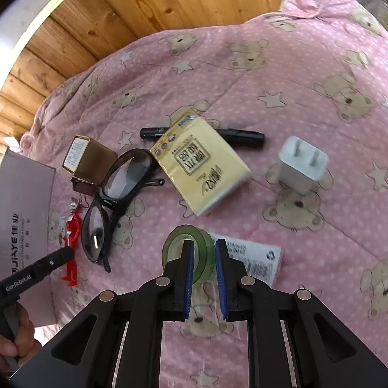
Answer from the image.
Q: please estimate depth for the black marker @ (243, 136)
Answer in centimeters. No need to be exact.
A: 15 cm
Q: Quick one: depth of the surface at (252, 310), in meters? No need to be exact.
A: 0.06 m
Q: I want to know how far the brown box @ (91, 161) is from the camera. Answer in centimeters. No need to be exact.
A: 18 cm
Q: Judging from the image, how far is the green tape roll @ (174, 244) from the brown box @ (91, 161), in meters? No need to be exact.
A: 0.14 m
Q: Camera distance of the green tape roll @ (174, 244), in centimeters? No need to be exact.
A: 14 cm
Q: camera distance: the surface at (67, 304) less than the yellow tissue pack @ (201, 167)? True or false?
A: false
